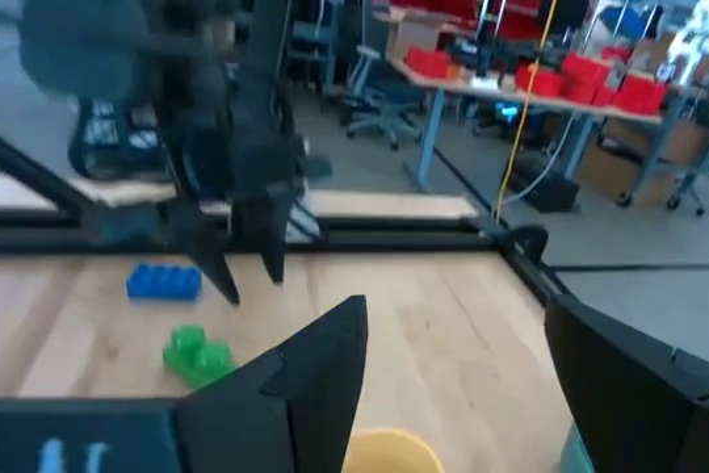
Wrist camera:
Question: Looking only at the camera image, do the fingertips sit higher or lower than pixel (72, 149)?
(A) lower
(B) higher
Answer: A

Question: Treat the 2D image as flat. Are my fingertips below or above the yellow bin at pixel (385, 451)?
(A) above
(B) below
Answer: A

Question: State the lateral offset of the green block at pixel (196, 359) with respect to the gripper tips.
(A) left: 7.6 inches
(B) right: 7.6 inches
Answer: A

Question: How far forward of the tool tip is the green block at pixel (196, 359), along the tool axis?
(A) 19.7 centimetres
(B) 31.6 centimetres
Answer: A

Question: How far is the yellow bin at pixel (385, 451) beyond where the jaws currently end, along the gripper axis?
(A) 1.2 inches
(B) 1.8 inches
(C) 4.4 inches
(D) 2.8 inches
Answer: C

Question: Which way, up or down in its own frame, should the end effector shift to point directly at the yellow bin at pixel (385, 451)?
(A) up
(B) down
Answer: B

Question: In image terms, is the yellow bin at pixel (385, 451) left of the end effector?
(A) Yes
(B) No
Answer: A

